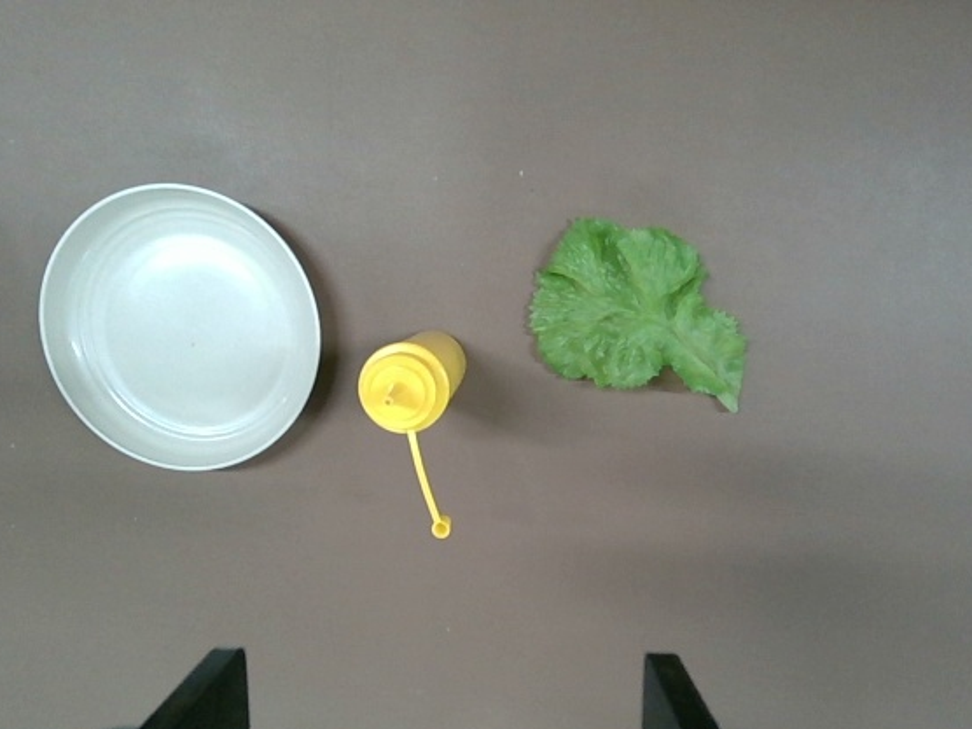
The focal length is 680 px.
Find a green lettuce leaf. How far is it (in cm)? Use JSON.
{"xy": [621, 313], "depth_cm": 46.4}
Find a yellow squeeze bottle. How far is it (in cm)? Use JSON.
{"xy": [411, 380], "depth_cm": 33.9}
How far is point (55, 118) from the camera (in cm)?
46.6
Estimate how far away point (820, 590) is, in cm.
51.2
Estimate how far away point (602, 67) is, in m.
0.446
